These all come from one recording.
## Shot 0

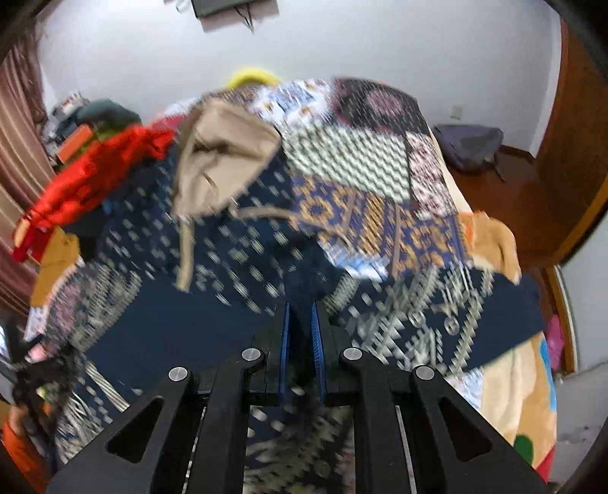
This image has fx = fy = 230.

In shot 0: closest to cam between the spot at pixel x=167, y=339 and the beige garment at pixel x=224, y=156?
The spot at pixel x=167, y=339
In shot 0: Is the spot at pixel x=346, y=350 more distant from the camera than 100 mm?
No
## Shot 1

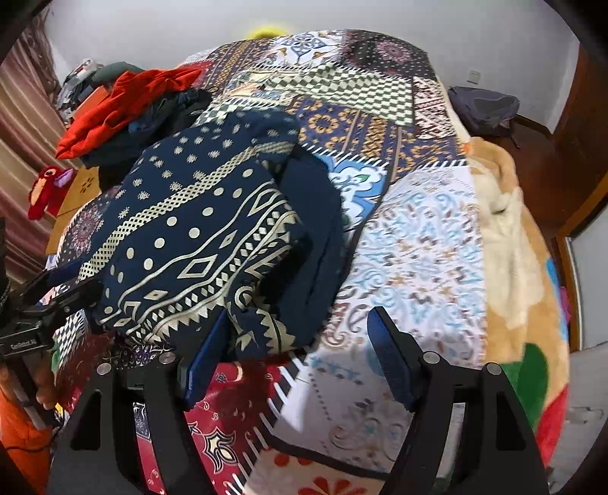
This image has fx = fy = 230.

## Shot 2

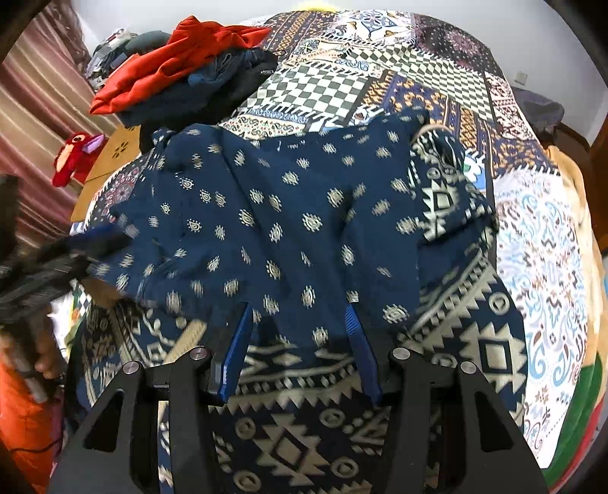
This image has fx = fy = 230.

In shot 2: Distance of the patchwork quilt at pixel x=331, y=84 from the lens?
254 mm
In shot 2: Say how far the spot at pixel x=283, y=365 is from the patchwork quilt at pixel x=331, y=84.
322 mm
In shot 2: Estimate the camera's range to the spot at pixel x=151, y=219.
146 mm
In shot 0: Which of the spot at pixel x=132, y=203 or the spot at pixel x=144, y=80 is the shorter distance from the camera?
The spot at pixel x=132, y=203
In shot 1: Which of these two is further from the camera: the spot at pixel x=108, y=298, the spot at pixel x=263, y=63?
The spot at pixel x=263, y=63
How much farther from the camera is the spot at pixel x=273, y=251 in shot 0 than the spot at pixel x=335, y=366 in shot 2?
133 mm
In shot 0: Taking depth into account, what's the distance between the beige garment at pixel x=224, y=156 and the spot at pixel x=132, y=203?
169 mm
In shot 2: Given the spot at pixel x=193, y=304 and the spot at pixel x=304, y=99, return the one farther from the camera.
The spot at pixel x=304, y=99
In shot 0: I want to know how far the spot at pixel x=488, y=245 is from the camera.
222 mm
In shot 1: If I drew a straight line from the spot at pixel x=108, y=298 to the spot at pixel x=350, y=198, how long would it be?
246 mm
